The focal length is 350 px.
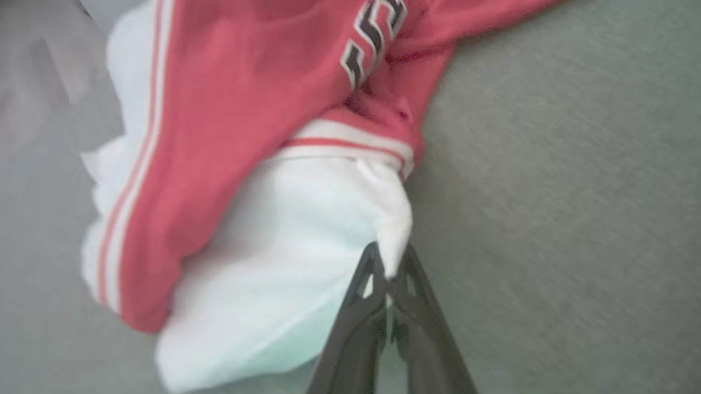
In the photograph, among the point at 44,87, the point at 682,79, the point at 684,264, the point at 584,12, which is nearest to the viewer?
the point at 684,264

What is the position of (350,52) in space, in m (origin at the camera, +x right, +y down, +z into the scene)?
(0.000, -0.065, 0.162)

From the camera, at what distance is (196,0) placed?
160 millimetres

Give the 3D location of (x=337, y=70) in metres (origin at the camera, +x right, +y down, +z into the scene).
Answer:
(-0.005, -0.055, 0.157)

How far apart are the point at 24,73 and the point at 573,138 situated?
7.466 ft

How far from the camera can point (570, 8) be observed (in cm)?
17.6

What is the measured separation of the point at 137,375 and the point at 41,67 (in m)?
2.067

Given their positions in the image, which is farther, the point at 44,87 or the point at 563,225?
the point at 44,87

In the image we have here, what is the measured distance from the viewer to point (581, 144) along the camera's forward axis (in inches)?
5.51

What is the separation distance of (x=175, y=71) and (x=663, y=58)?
8.56 inches

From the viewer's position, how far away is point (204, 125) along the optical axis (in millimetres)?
150

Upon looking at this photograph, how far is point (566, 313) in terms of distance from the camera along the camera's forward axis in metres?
0.114

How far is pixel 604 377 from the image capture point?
0.102 m

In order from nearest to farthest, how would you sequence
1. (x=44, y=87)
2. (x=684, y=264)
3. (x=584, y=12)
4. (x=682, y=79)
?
(x=684, y=264) < (x=682, y=79) < (x=584, y=12) < (x=44, y=87)

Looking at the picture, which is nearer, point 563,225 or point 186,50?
point 563,225

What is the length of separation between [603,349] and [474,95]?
0.122 metres

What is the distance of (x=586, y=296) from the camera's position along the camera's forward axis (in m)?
0.115

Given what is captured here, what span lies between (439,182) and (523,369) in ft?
0.266

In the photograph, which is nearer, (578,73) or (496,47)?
(578,73)

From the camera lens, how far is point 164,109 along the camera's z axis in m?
0.153

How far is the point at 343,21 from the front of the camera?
17.6 cm

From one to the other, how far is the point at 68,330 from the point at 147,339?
57 mm

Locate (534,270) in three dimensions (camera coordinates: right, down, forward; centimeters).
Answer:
(7.0, 2.8, 12.4)
